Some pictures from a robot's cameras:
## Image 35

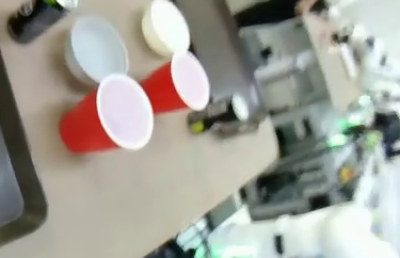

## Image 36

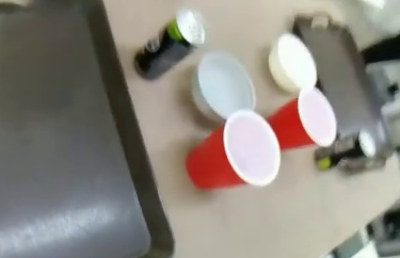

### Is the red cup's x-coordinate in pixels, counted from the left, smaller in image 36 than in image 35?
no

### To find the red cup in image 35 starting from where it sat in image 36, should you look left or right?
left

